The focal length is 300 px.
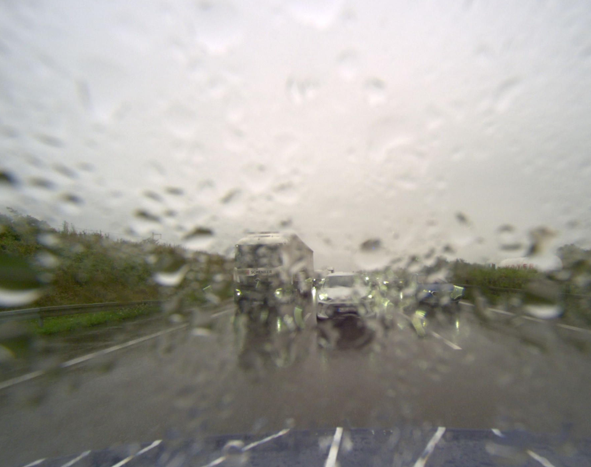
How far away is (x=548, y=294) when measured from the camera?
10678mm

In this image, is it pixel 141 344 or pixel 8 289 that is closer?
pixel 141 344

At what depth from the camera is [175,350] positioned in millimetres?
7234

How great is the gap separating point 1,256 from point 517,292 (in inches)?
912

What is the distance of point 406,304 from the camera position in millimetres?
14083

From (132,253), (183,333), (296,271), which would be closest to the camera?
(183,333)

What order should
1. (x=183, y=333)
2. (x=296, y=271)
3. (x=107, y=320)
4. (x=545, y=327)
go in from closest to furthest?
(x=545, y=327), (x=183, y=333), (x=107, y=320), (x=296, y=271)

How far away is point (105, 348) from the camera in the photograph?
799 centimetres

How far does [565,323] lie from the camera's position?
25.2 feet

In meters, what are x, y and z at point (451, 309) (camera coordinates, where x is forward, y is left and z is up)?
(11.94, -6.81, -3.24)

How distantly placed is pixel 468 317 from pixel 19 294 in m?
17.9

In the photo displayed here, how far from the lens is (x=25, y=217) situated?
25234 millimetres

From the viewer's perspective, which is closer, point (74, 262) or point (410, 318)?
point (410, 318)

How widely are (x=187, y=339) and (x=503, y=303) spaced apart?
11.8 m

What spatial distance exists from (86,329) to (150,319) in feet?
11.9

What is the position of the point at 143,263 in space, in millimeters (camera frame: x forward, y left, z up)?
(24573, 11096, -2431)

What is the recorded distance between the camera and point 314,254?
30.6m

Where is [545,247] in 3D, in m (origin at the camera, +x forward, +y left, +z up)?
(54.27, -50.50, -2.55)

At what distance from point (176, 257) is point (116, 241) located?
7.27 metres

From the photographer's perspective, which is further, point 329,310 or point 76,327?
point 76,327

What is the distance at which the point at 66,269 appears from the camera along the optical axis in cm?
1788

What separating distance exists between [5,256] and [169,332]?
1146 centimetres

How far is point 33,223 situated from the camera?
20.9 m
